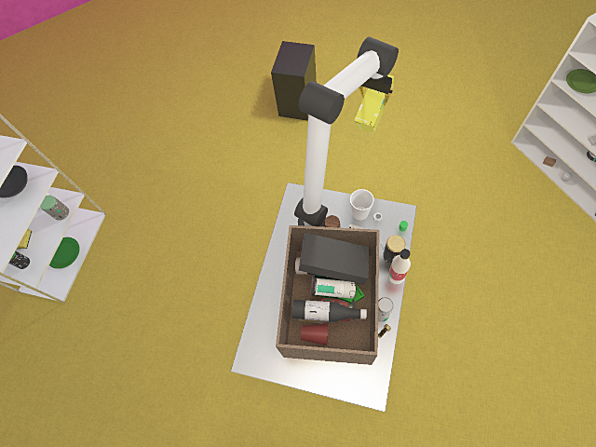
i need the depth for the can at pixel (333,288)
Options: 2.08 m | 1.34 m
1.34 m

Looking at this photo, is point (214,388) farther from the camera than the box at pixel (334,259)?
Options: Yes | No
Yes

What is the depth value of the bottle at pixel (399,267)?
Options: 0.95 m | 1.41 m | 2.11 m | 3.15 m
1.41 m

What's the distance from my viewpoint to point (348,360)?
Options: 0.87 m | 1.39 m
1.39 m

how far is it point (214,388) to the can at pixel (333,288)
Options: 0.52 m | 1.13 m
1.13 m

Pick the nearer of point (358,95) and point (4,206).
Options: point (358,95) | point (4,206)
point (4,206)

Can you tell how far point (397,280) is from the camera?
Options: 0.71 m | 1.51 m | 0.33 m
1.51 m

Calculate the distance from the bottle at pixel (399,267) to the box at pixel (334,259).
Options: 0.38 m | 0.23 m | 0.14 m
0.23 m

